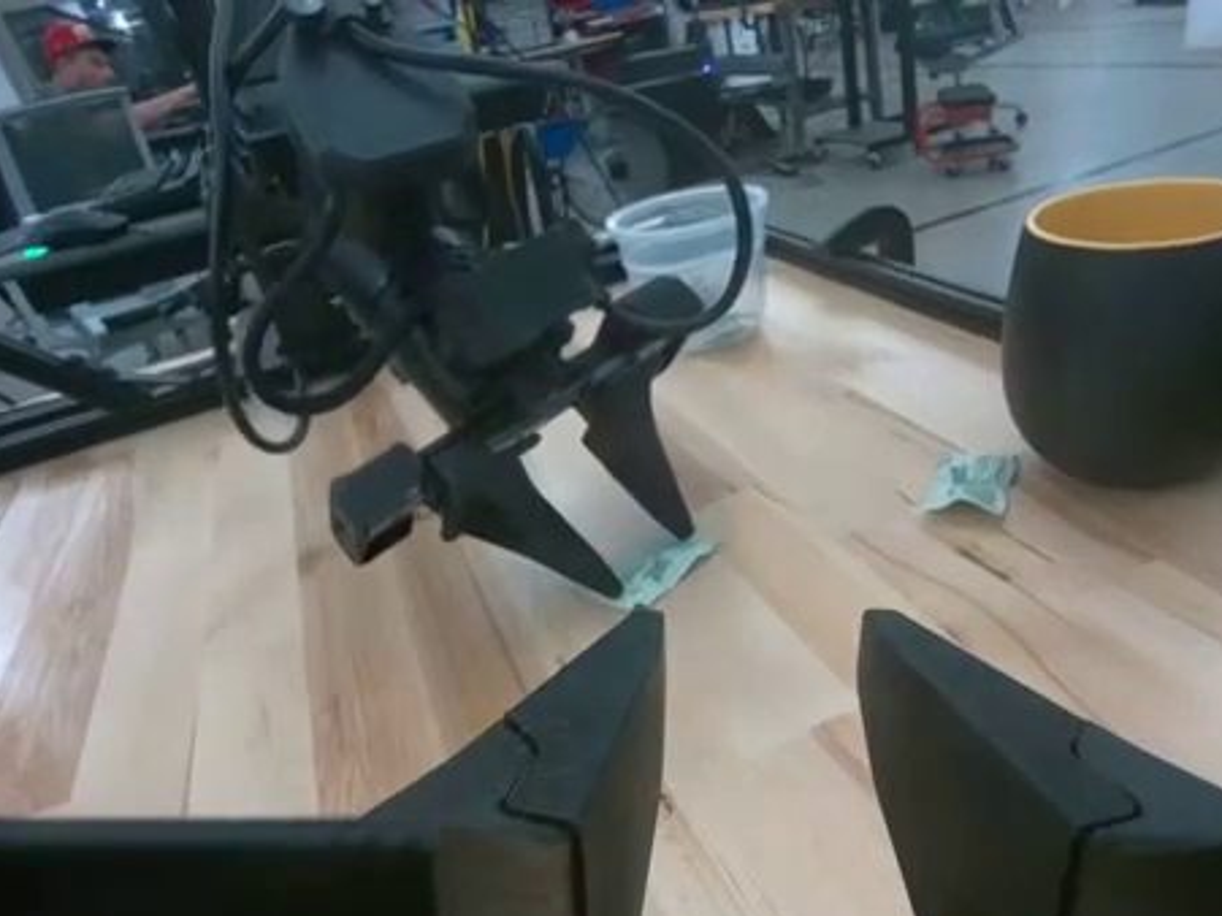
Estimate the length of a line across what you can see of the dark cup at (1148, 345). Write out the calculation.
Physical size ≈ 12.7 cm
Opposite edges: (1148, 182), (1148, 486)
Size in the image = 486 − 182 = 304 px
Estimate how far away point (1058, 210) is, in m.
0.361
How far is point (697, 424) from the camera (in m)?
0.493
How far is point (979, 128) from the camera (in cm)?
376.8
